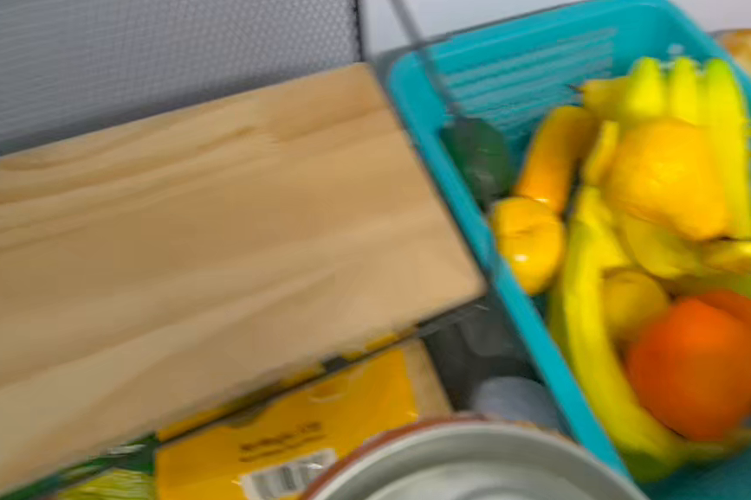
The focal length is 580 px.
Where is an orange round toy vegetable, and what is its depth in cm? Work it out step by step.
Position in the image: (697, 361)
Endpoints: (661, 421), (737, 317)
Span in pixels = √((737 - 661)² + (421 - 317)²) = 129 px
Real span ≈ 7.0 cm
Distance = focal length × real span / span in pixels = 580 × 7.0 / 129 = 31.5 cm
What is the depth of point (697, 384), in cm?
32.4
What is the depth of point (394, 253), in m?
0.27
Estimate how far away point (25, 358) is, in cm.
22.7
